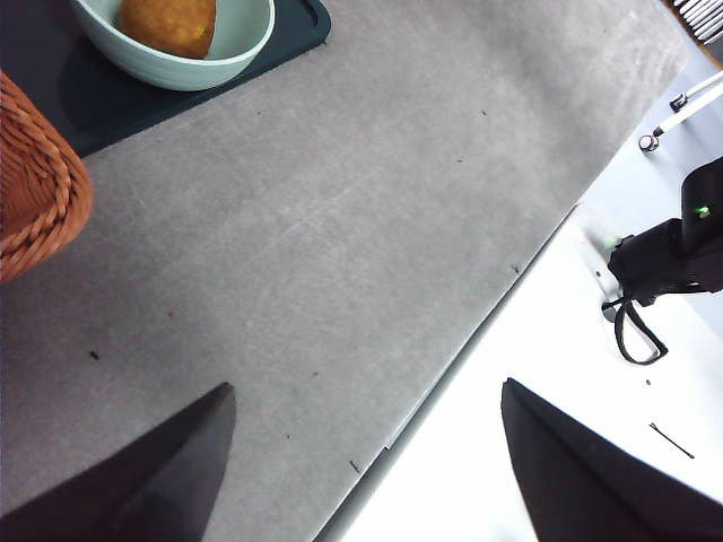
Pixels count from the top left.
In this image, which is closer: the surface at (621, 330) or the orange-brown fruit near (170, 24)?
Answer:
the orange-brown fruit near (170, 24)
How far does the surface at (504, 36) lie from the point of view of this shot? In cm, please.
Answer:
55.8 cm
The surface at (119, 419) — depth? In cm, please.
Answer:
26.3 cm
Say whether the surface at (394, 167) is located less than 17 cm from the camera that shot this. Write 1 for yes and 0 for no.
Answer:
0
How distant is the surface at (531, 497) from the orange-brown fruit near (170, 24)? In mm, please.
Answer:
319 mm
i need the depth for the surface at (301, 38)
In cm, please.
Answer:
40.8 cm
